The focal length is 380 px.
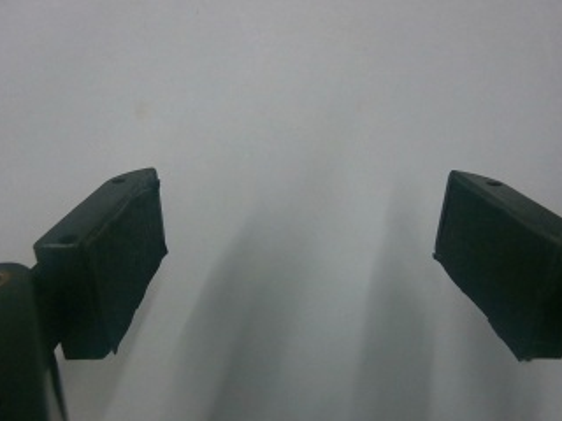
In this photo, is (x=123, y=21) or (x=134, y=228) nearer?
(x=134, y=228)

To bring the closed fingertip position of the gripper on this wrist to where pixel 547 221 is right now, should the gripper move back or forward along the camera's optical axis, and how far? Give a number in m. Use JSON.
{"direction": "back", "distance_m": 0.032}

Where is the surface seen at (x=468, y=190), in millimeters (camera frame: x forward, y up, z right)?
(92, 5, 45)

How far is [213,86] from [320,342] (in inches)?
4.35

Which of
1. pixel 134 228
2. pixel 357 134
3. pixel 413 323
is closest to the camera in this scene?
pixel 134 228

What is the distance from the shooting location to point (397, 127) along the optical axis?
0.474ft

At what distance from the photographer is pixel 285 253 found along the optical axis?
0.121 meters

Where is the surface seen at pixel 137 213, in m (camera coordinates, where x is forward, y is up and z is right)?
(0.090, -0.001, -0.034)

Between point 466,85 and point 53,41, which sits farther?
point 53,41

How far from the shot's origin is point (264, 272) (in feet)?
0.386

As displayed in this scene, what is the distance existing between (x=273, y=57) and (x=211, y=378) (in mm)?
130

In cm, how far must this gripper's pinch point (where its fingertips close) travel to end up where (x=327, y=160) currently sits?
3.6

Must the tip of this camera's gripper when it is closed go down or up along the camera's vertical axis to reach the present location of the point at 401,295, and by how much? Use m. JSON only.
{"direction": "down", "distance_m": 0.030}

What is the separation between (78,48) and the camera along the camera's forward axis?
17.5cm

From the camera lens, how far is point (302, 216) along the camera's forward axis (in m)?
0.127

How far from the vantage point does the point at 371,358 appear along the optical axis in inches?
4.11

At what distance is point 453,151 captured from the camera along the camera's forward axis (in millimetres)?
138

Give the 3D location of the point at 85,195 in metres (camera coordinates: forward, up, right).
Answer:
(0.134, 0.005, -0.070)

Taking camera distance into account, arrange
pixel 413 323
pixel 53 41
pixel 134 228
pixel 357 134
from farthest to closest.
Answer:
pixel 53 41, pixel 357 134, pixel 413 323, pixel 134 228

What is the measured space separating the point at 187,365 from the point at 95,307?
41 mm

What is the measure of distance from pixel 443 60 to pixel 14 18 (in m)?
0.207

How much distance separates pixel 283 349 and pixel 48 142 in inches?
4.72

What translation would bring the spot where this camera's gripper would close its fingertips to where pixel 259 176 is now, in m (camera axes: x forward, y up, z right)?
(0.028, 0.008, -0.012)

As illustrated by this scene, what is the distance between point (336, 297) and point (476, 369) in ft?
0.137

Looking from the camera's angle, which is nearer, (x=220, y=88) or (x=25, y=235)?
(x=25, y=235)

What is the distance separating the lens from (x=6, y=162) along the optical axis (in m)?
0.143

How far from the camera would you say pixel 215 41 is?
0.173 m
